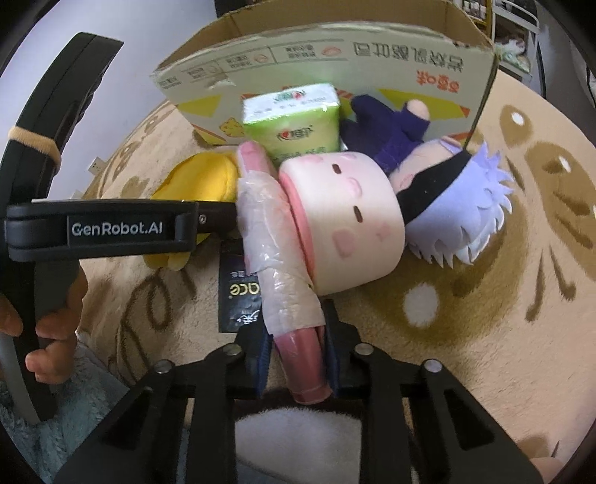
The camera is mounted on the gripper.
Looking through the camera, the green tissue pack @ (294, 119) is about 0.108 meters away.
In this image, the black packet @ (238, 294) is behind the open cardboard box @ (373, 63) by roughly 0.054 meters.
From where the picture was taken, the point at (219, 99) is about 0.147 meters away.
